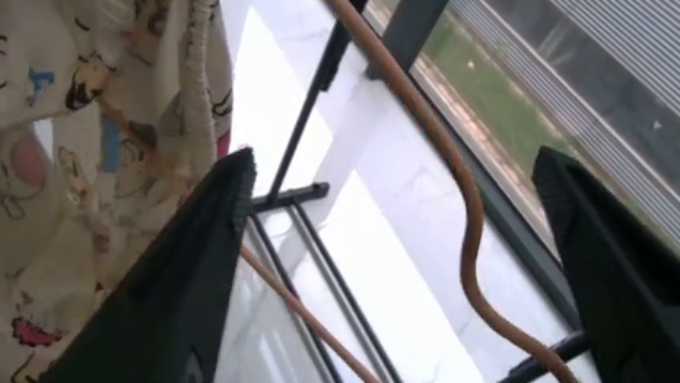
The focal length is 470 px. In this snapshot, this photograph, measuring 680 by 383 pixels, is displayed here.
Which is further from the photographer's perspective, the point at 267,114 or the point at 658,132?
the point at 267,114

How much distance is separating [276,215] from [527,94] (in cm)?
90.5

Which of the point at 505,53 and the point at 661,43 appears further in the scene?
the point at 505,53

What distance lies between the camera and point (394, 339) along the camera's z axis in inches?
49.66

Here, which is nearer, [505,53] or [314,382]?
[314,382]

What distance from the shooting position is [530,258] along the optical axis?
60.36 inches

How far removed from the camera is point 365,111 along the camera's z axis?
69.32 inches

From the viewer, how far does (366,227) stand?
4.777ft

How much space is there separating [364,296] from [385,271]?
0.361ft

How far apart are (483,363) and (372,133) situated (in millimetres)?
839

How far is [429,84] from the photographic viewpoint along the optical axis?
6.125ft

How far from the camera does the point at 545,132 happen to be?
1501 millimetres

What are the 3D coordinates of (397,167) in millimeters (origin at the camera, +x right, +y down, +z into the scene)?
(198, -85, 1636)

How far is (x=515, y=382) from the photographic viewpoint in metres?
0.815

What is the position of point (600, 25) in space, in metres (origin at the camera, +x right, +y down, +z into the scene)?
(0.741, -0.472, 1.297)

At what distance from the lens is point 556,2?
1.388 metres

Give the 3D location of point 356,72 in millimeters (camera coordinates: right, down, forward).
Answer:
(65, -479, 1878)

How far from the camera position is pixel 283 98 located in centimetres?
167.9

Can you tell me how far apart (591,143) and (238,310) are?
1112 millimetres

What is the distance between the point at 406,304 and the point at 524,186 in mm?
613

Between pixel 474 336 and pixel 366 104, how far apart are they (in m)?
0.911
